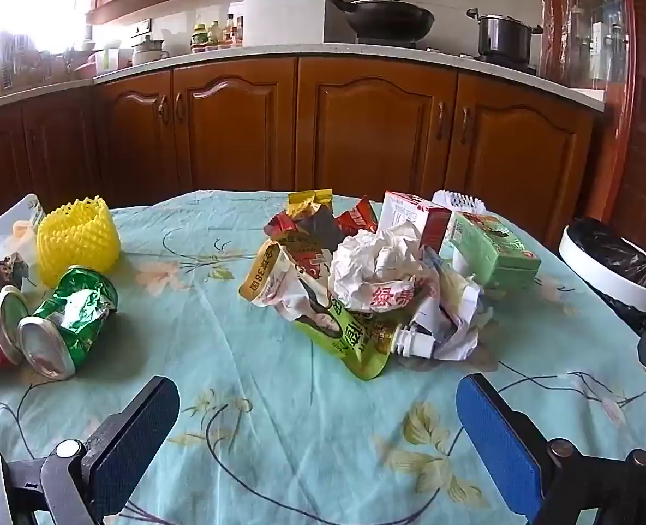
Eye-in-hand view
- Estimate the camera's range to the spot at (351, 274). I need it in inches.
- About 8.0 in from the camera.
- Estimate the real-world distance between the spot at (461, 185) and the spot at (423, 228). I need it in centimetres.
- They're about 78.7 cm apart.
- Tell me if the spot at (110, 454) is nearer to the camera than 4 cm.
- No
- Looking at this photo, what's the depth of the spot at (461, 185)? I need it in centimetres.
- 91.9 cm or so.
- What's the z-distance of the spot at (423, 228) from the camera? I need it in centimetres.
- It's 23.6 cm away.
